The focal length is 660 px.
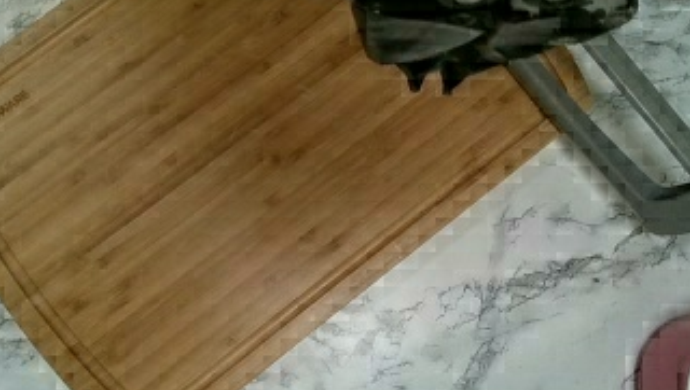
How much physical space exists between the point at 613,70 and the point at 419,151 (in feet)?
0.438

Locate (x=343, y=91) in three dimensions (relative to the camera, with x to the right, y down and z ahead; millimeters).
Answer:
(-1, -74, 478)

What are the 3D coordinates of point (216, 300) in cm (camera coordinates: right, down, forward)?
(-8.9, 7.3, 45.8)

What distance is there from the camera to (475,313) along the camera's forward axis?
47.5 centimetres

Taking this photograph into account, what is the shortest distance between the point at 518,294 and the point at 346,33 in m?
0.224

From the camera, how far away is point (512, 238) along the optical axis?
48.4 cm

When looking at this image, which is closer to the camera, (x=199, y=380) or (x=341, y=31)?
(x=199, y=380)

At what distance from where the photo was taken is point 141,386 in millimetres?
449

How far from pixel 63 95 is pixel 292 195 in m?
0.179

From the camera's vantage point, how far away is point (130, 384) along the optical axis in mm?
448

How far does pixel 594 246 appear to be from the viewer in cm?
48.5

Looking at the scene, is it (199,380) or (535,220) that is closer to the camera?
(199,380)

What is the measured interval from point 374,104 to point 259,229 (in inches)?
4.76

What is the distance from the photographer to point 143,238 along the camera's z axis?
1.510 feet

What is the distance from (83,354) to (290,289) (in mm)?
148

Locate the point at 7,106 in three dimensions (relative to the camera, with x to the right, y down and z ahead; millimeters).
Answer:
(-242, -63, 468)

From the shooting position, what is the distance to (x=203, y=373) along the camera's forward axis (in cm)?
45.2

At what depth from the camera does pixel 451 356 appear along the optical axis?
0.469m

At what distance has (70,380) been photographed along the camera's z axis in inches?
17.60

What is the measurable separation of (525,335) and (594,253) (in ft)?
0.253
